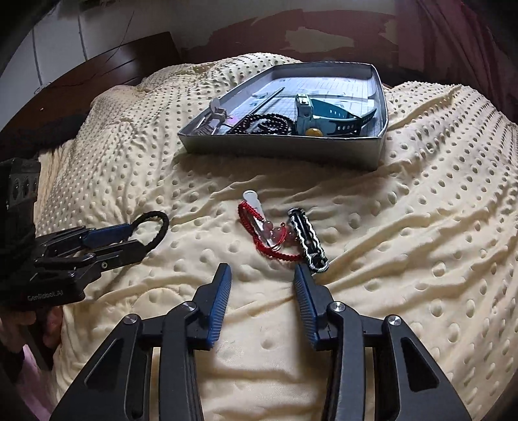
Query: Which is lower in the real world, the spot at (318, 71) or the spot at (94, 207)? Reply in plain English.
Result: The spot at (94, 207) is lower.
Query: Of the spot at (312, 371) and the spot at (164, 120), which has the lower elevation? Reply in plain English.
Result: It's the spot at (312, 371).
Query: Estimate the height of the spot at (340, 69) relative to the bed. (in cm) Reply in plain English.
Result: It's 6.9 cm up.
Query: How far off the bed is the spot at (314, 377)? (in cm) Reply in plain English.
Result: It's 0.0 cm up.
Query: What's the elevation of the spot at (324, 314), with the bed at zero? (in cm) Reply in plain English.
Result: It's 2.1 cm up.
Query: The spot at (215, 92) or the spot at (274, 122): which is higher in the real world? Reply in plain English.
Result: It's the spot at (215, 92).
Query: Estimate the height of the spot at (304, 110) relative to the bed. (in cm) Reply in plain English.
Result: Its height is 4.8 cm.
